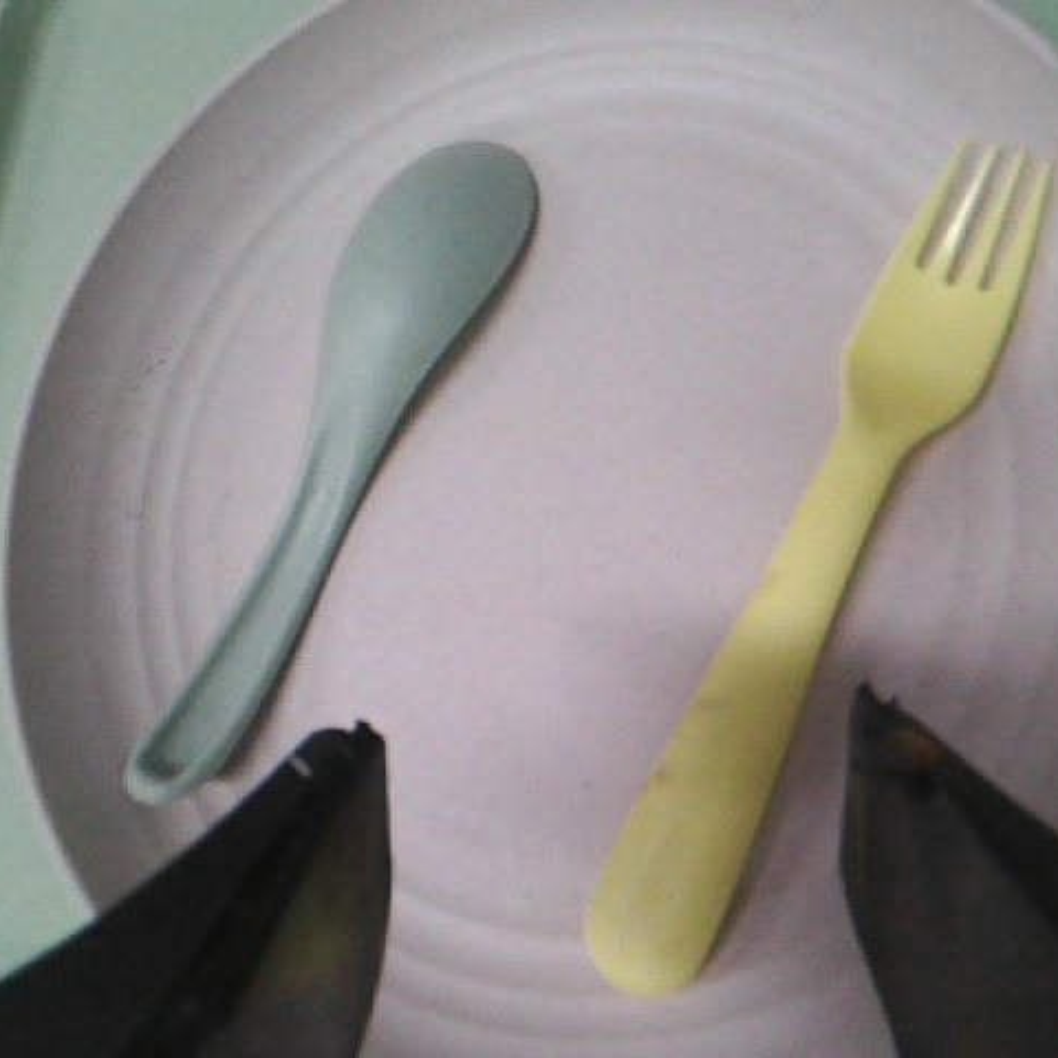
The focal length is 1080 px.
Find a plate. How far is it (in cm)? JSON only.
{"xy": [596, 508], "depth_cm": 21.5}
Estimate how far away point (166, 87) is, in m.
0.278
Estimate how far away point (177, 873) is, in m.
0.084
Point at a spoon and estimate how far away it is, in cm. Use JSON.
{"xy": [342, 452], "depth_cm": 22.3}
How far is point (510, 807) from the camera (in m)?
0.207
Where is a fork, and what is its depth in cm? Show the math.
Location: (827, 549)
Edge pixels: (613, 983), (1021, 150)
Size in the image = sqrt((1021 - 613)^2 + (983 - 150)^2) = 928 px
Real size ≈ 16.4 cm
Distance from the camera = focal length * real size / size in the image = 1080 * 16.4 / 928 = 19.1 cm
